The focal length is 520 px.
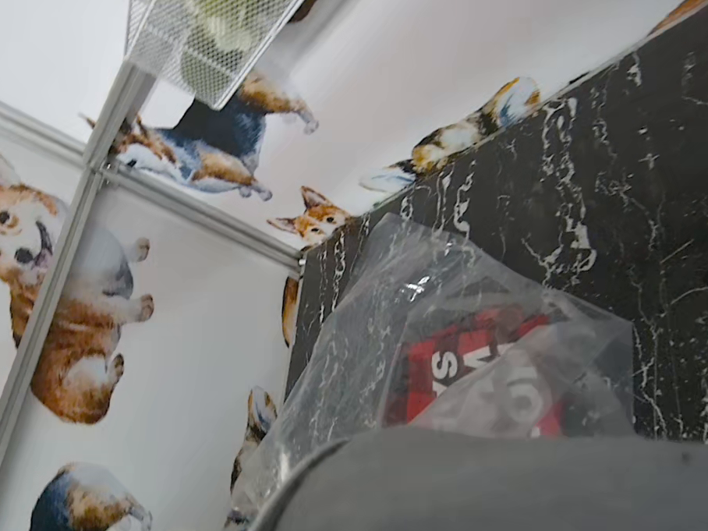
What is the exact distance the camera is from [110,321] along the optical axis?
807 mm

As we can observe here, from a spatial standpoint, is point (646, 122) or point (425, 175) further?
point (425, 175)

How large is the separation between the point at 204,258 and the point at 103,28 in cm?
41.0

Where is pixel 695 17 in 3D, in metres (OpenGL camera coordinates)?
(0.310, 0.212, -0.543)

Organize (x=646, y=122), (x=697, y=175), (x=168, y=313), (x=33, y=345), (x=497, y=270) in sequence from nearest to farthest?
(x=697, y=175)
(x=646, y=122)
(x=497, y=270)
(x=33, y=345)
(x=168, y=313)

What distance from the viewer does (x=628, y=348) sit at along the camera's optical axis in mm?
469

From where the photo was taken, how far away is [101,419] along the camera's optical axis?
0.755 metres

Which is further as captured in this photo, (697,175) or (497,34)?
(497,34)

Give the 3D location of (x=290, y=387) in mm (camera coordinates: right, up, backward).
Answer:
(-118, -204, -918)

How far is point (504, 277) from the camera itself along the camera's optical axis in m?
0.589

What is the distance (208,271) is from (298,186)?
0.228 m

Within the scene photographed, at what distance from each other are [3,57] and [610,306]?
2.643 ft

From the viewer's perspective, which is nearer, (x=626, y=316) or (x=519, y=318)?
(x=626, y=316)

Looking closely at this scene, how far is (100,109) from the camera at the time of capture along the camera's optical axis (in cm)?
76.4

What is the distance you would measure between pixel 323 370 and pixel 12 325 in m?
0.475

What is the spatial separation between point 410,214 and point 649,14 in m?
0.341

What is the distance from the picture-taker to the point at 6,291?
0.722 meters

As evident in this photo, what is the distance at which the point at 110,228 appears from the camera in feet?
2.800

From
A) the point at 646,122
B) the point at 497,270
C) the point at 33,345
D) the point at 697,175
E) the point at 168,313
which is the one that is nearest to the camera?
the point at 697,175

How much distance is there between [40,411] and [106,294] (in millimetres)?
197

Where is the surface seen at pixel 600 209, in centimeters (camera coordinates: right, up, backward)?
(23.2, 4.8, -54.3)

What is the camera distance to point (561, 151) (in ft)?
1.992

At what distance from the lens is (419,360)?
0.662 meters
